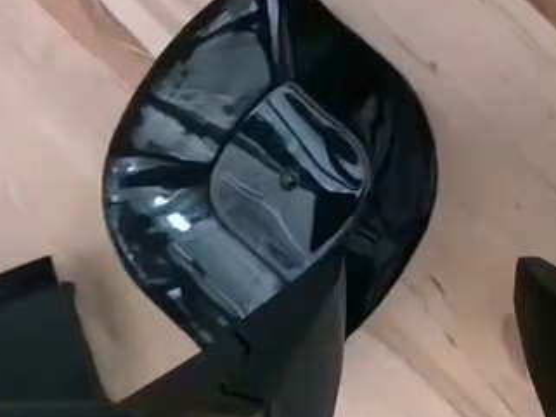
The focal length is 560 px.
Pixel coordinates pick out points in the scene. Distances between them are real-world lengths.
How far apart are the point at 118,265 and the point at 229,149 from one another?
0.226 feet

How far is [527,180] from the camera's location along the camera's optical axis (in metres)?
0.145

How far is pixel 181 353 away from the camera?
0.617ft

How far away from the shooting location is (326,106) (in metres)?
0.138

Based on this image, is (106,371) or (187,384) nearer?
(187,384)

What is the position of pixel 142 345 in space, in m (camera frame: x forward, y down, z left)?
(0.192, 0.044, 0.042)

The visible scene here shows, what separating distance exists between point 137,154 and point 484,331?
0.106 meters

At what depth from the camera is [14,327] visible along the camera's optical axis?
196 mm

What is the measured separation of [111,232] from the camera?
0.161 meters

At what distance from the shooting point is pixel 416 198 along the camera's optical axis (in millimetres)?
138

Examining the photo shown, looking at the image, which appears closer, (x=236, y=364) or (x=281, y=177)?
(x=236, y=364)

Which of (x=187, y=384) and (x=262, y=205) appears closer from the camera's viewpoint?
(x=187, y=384)

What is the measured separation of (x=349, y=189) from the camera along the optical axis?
137 millimetres

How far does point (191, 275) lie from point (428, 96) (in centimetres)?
8.1

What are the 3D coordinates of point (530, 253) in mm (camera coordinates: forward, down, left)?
(147, 13, -70)

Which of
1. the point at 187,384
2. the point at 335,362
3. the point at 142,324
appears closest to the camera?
the point at 187,384

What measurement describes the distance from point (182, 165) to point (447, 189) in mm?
72

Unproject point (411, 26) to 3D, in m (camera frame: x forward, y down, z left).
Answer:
(0.153, -0.052, -0.038)

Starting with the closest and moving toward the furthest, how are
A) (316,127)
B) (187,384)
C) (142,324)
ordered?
1. (187,384)
2. (316,127)
3. (142,324)

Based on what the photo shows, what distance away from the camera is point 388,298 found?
162 millimetres

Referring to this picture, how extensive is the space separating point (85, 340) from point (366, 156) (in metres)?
0.114

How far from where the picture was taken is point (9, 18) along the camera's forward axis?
7.90 inches
